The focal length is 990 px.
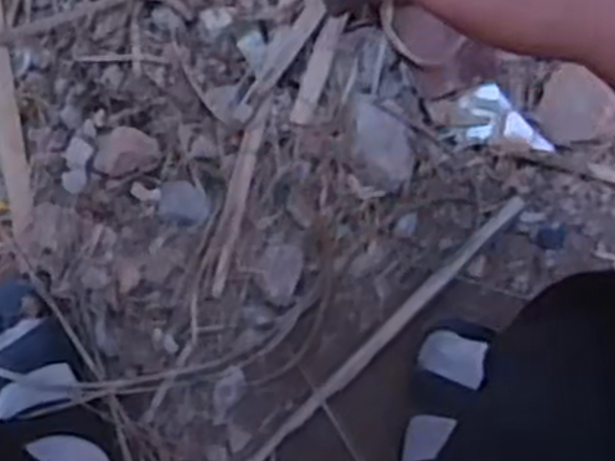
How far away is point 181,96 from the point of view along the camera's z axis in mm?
822

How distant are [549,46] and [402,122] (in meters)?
0.488

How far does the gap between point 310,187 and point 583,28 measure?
0.499 meters

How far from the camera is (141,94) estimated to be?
0.835m

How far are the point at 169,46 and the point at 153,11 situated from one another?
0.108ft

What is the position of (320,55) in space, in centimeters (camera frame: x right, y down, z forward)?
(0.9, -13.9, 80.6)

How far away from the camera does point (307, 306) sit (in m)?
0.797

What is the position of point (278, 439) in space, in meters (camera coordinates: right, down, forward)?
(-0.024, 0.170, 0.801)

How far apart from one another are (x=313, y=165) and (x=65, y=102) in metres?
0.221

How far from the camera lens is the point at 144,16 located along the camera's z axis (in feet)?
2.728

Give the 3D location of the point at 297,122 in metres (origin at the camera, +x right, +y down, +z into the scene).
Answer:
(-0.009, -0.085, 0.800)

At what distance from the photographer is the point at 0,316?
0.811 m

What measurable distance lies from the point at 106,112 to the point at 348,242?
23.4 centimetres

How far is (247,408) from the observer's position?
801 millimetres

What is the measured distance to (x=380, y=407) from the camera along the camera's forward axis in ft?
2.576

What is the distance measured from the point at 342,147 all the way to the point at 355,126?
20 millimetres

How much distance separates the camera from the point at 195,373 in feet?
2.604

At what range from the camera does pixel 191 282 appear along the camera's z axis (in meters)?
0.784
